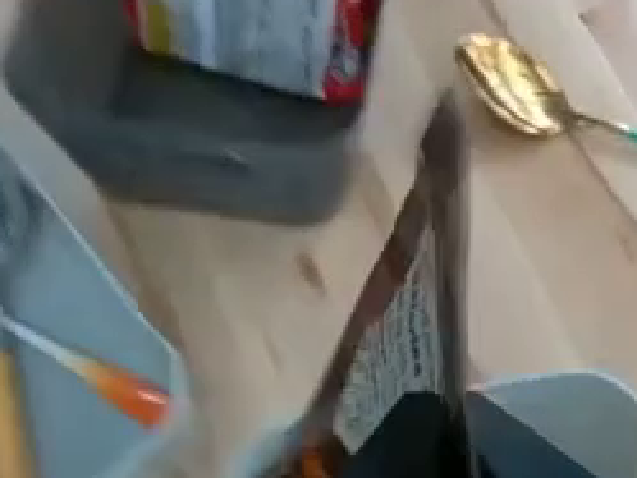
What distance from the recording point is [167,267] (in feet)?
1.230

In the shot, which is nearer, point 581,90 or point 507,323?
point 507,323

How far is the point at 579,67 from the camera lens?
0.412m

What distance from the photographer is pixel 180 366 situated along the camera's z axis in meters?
0.340

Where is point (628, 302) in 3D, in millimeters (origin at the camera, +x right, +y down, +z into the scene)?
(138, 28, 359)

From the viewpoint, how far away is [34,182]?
1.255 feet

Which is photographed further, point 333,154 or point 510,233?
point 510,233

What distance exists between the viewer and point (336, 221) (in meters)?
0.381

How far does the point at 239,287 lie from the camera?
0.370 metres

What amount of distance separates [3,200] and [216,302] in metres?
0.103

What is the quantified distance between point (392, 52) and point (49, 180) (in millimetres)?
175

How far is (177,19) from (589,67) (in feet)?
0.656

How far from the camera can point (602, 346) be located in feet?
1.152

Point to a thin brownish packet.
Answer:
(408,328)

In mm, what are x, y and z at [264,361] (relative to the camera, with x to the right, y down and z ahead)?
(-22, 53, 355)

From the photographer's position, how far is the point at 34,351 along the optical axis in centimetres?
35.6

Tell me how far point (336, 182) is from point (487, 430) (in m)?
0.265

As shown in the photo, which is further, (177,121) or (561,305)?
(177,121)
